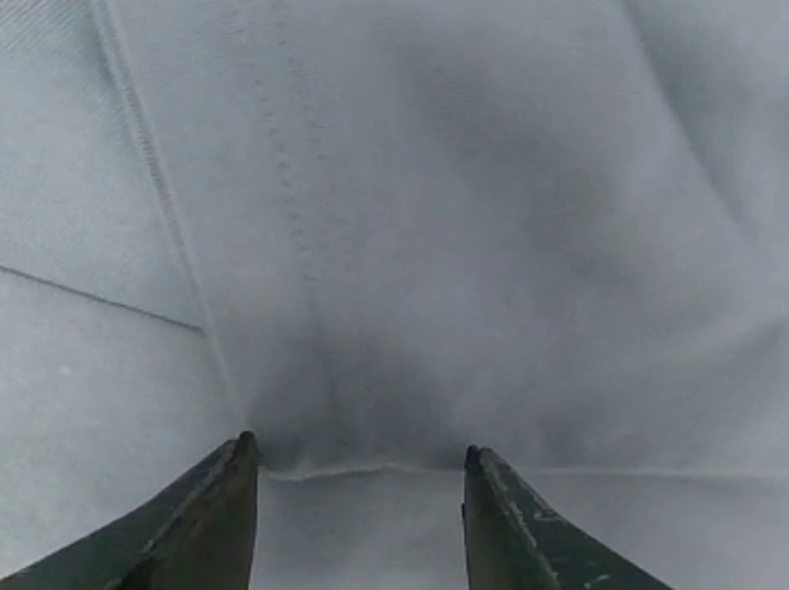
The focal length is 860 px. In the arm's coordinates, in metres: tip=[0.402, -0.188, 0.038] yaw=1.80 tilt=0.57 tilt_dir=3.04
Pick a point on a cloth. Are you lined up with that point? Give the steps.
Cloth: at (646, 164)
Where the gripper would land: (343, 416)
Error right in the picture ≈ 0.056 m
Error up in the picture ≈ 0.048 m
Picture right, in the arm's axes = (cos(yaw), sin(yaw)) = (cos(1.80), sin(1.80)) = (-0.227, 0.974)
Picture up, in the arm's axes = (-sin(yaw), cos(yaw)) = (-0.974, -0.227)
Move = error right × picture right + error up × picture up = 0.056 × (-0.227, 0.974) + 0.048 × (-0.974, -0.227) = (-0.059, 0.044) m
Target = tip + move = (0.402, -0.188) + (-0.059, 0.044) = (0.343, -0.144) m
Distance to move = √((-0.059)² + 0.044²) = 0.074 m
Lined up (within 0.02 m)? 0.074 ≥ 0.02, so no
